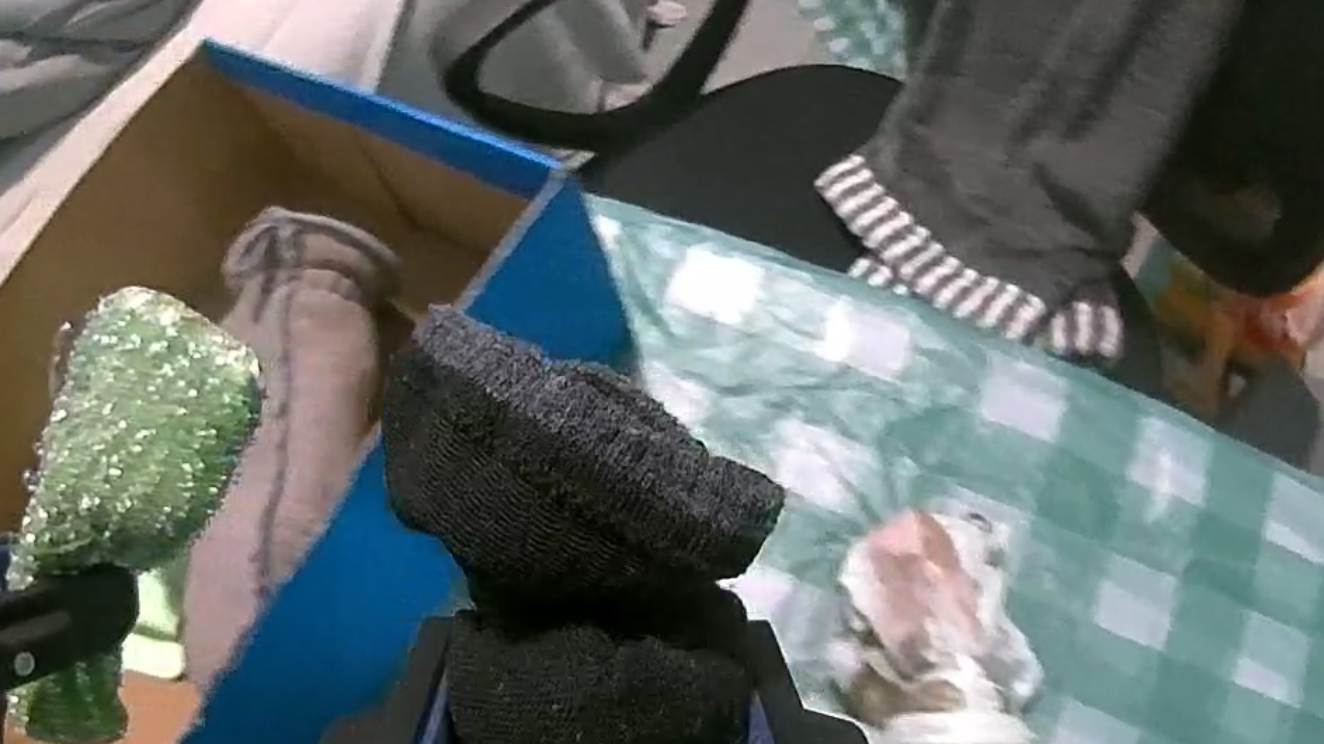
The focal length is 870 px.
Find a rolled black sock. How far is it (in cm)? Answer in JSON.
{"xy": [580, 563], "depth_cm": 9.0}
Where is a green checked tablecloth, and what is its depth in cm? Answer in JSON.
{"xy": [1264, 647], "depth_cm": 25.6}
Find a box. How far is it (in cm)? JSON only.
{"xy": [545, 310], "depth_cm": 29.3}
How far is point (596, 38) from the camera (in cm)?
119.1
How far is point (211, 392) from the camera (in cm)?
15.1
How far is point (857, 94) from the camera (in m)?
0.658
